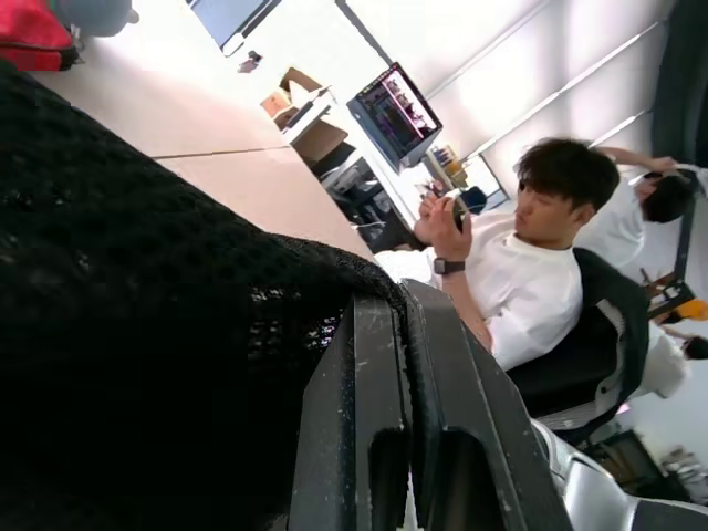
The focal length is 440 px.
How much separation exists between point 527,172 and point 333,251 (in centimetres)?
90.2

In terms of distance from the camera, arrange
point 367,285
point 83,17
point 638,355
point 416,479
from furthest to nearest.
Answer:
point 638,355
point 83,17
point 367,285
point 416,479

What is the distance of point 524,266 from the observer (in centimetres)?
93.4

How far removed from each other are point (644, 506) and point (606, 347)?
0.708 metres

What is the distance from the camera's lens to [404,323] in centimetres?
7.9

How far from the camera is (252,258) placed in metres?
0.088

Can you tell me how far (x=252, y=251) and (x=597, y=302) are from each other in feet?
3.159

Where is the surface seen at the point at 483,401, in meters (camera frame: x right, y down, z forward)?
(0.019, 0.019, 0.063)

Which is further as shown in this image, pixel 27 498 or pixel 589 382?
pixel 589 382

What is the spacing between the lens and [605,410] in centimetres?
89.7

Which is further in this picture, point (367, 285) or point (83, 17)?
point (83, 17)

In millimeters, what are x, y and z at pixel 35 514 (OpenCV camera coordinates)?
(-76, 59, 102)

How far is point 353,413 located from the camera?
6.0cm

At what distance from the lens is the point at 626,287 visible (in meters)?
0.909

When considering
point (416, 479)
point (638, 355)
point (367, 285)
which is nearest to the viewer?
point (416, 479)

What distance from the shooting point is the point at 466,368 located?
0.220 feet

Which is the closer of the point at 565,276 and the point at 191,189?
the point at 191,189

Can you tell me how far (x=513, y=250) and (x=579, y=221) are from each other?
14.1 centimetres

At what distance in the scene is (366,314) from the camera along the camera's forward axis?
7.7 cm

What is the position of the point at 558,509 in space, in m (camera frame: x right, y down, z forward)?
(0.025, 0.030, 0.053)

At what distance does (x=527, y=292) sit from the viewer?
0.920 metres

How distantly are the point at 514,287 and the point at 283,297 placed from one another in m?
0.915
